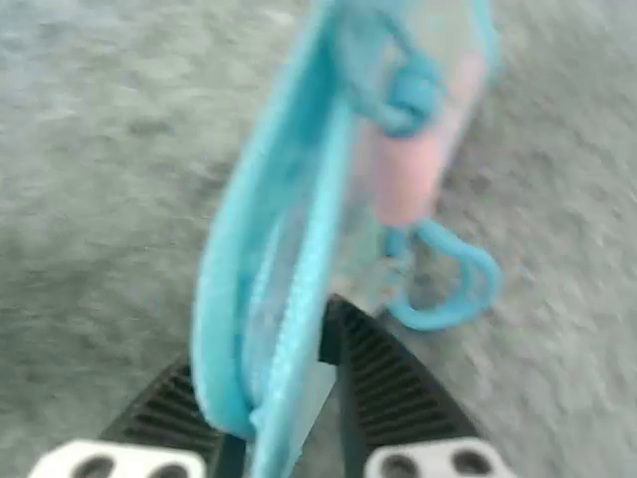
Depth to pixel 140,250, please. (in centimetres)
16.9 centimetres.
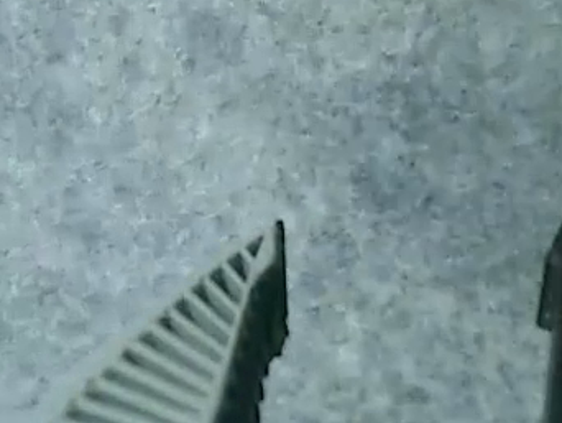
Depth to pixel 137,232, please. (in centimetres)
15.8 centimetres.
